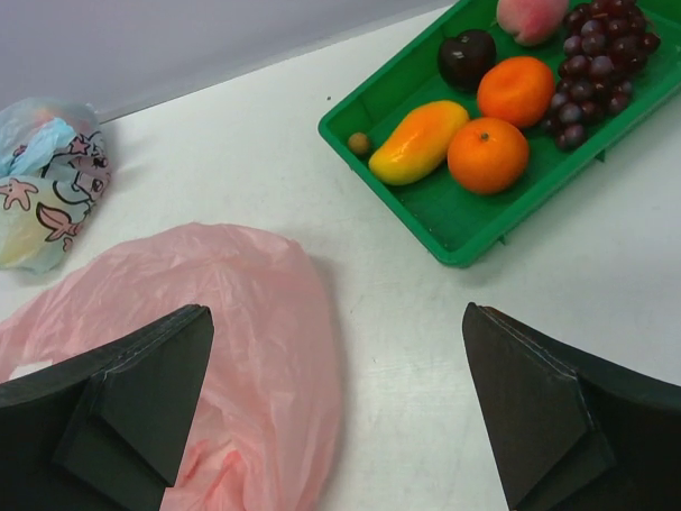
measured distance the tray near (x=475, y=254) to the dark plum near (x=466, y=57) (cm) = 22.5
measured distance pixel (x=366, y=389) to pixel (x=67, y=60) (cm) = 71.1
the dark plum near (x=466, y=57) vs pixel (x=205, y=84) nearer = dark plum near (x=466, y=57)
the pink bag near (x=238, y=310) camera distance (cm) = 39.5
